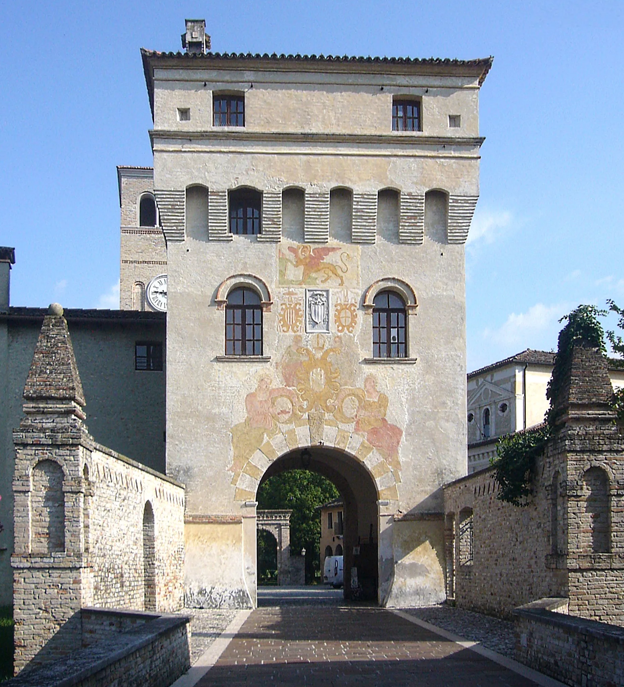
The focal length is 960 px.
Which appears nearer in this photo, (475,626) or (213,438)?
(475,626)

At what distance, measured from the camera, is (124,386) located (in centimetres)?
2667

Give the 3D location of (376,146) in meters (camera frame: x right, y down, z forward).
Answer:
(1.66, -5.04, 24.59)

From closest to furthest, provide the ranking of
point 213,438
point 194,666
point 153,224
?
point 194,666
point 213,438
point 153,224

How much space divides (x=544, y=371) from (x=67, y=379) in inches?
1200

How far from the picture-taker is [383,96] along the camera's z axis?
2480 centimetres

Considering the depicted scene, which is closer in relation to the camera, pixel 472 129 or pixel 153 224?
pixel 472 129

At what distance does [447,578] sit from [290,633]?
24.1ft

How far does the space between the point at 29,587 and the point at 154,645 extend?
453 centimetres

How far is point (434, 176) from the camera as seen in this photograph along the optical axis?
2462 centimetres

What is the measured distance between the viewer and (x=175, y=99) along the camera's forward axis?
24.4 metres

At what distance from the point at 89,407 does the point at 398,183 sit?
10.4 m

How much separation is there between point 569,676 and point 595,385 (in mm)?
5296

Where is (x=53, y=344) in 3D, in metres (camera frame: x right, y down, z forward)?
(-4.07, 0.02, 15.04)

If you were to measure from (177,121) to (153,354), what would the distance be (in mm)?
6602

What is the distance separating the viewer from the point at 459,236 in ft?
81.3

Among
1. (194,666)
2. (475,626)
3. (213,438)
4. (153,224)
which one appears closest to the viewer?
(194,666)

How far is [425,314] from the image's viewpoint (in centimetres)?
2450

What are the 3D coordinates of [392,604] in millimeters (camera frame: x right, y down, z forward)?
(1938, 6312, 23149)

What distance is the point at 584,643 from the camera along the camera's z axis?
34.2 ft

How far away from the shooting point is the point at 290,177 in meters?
24.3

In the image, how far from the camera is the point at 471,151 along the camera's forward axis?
24.8 m
